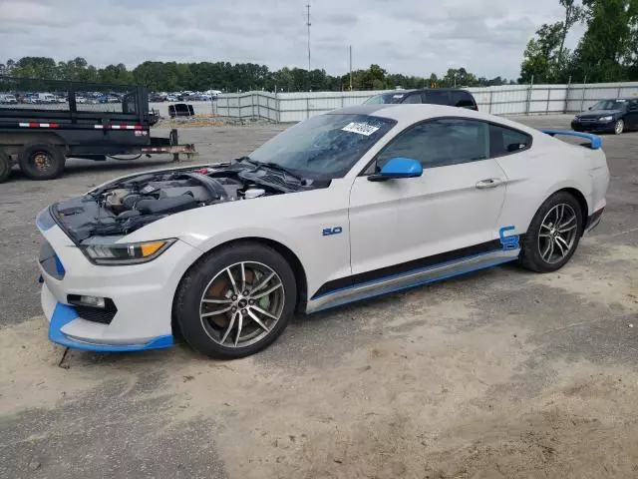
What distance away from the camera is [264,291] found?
10.7ft

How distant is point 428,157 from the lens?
3920mm

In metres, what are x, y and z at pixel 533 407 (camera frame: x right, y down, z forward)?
(1.13, 0.89, 2.75)

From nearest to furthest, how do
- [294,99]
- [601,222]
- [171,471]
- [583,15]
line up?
[171,471] < [601,222] < [294,99] < [583,15]

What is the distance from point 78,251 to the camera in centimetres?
296

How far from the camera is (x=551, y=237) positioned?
182 inches

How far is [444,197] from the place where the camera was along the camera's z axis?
3.86 meters

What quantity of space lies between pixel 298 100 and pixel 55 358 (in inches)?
1097

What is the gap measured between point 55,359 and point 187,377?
924mm

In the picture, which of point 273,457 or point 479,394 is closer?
point 273,457

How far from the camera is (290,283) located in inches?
131

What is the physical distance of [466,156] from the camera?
410cm

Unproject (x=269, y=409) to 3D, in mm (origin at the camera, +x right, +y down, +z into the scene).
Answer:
(-263, 905, 2770)

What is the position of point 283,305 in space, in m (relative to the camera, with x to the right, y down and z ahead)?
(-0.23, 0.43, 3.34)

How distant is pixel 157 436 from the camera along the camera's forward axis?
2561 mm

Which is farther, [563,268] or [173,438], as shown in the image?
[563,268]

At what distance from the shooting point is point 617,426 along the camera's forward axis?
258 centimetres

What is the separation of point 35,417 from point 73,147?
9.71 metres

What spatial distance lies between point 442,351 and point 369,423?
0.92 metres

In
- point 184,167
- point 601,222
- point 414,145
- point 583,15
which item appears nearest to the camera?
point 414,145

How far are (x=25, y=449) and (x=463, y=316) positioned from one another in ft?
9.40

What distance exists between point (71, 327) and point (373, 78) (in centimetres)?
6791

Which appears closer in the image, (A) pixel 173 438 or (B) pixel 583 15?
(A) pixel 173 438
